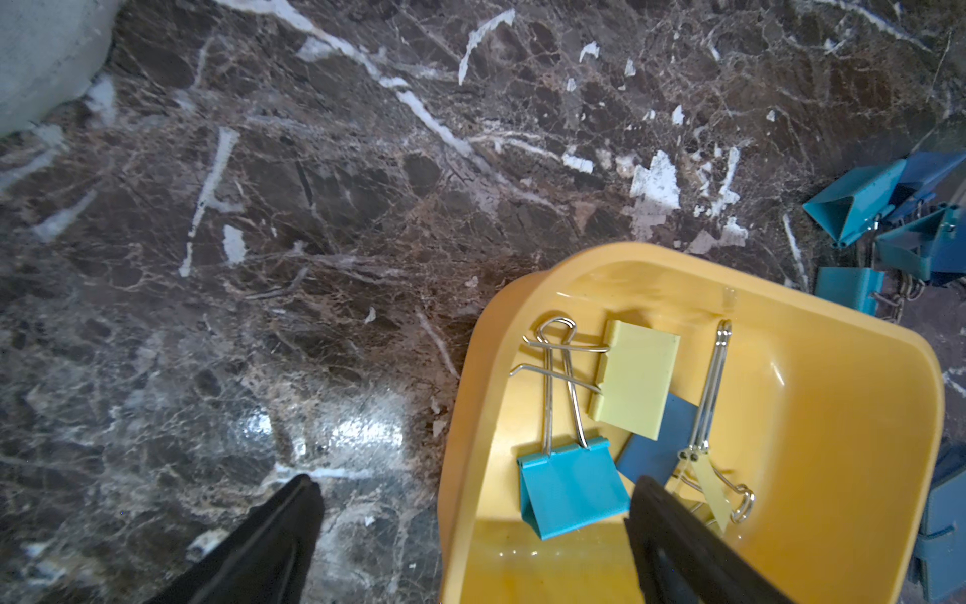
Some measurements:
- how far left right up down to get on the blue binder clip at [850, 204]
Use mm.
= right 238 / up 42
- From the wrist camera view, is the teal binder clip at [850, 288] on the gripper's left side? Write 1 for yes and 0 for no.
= 0
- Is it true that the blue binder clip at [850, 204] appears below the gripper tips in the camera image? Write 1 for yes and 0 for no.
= 0
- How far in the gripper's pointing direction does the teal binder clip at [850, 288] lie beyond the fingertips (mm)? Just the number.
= 134
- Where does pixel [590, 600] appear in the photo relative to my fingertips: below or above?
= below
